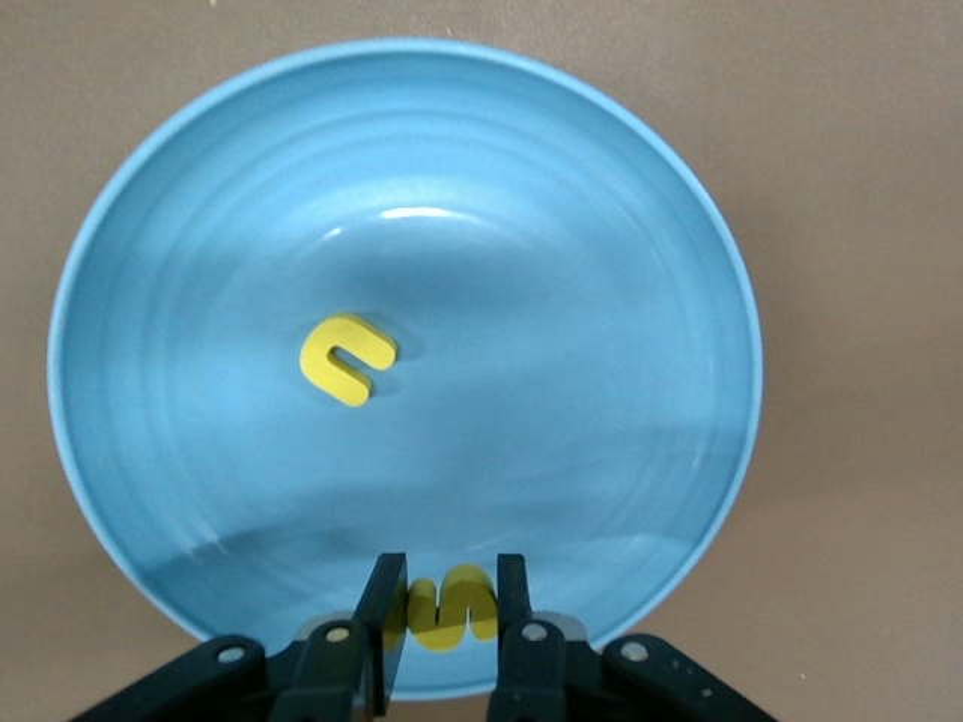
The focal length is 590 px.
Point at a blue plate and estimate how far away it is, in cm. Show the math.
Pixel: (453, 194)
Edges: (49, 349), (758, 336)
Apparent span = sqrt((758 - 49)^2 + (349 - 336)^2) = 709 px
Real span: about 18.8 cm
Depth = focal length * real span / apparent span = 590 * 18.8 / 709 = 15.6 cm
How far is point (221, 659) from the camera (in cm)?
10.7
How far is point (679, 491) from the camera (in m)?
0.19
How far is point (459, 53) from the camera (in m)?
0.14
